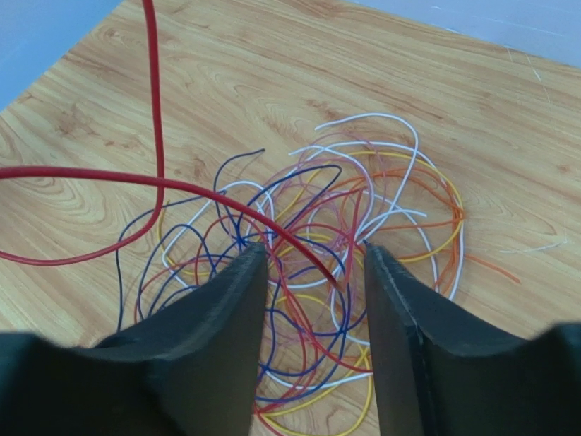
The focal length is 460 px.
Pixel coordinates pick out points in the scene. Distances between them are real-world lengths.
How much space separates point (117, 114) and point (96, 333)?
23.5cm

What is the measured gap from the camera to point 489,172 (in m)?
0.338

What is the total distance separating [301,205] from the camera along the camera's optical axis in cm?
37.1

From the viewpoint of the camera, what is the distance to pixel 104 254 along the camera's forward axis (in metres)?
0.404

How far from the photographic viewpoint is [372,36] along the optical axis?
1.443 ft

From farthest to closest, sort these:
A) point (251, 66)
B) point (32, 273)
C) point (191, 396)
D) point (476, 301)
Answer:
point (251, 66), point (32, 273), point (476, 301), point (191, 396)

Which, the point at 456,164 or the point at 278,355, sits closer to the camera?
the point at 278,355

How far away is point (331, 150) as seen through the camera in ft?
1.273

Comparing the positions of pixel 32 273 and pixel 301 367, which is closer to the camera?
pixel 301 367

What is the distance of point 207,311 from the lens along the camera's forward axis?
0.091m

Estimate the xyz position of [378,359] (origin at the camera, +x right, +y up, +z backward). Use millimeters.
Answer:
(21, -33, -106)

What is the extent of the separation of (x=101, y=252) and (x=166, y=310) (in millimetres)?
339

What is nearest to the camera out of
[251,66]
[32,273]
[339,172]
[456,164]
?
[456,164]

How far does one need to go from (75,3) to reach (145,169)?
30.4cm

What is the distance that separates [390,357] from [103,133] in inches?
18.05

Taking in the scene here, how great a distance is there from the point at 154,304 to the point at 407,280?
0.973 ft

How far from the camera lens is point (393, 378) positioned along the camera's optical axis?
8.6 cm

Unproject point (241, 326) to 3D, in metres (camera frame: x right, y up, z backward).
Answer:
(-0.010, -0.023, -0.100)

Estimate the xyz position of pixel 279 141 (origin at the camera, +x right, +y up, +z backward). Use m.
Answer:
(-0.009, 0.069, -0.409)

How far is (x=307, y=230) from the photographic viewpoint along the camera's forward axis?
359mm

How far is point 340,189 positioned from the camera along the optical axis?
36.8cm

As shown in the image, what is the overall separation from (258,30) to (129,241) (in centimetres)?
26.4

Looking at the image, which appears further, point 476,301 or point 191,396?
point 476,301
